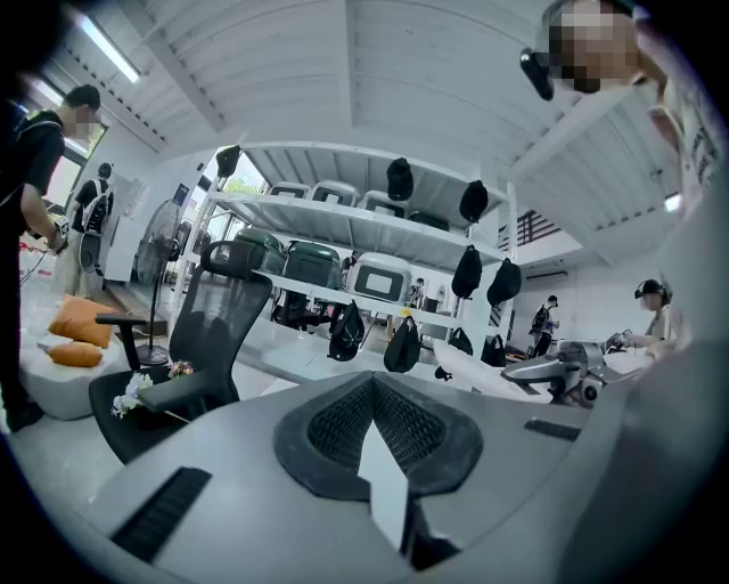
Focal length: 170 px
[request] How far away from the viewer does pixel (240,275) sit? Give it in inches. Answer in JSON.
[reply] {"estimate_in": 25.7}
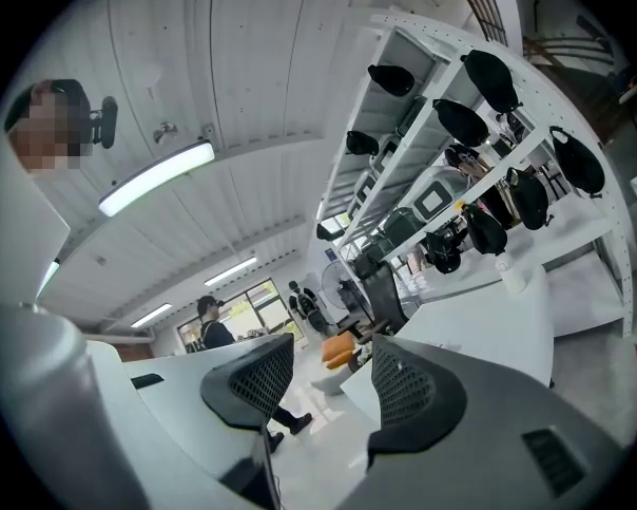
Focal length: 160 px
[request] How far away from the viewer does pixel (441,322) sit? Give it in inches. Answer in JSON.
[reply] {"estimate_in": 20.5}
